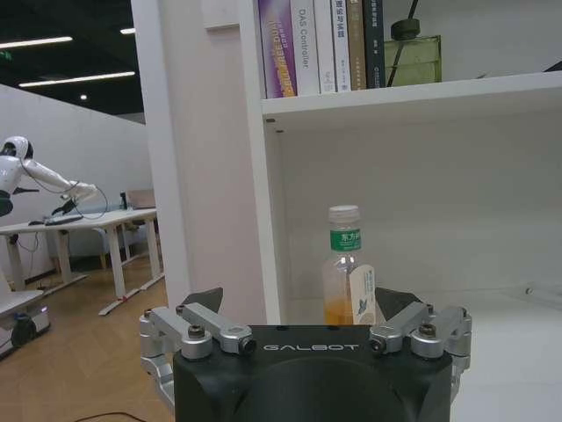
How far does pixel (460,240) lie from the point of view of this shot (cm)? -> 66.0
How far away does pixel (490,399) sit from the point where this was shot (cm)? -> 35.1
Now find how far pixel (226,74) is from pixel (236,39). In cm, please. -> 6.7
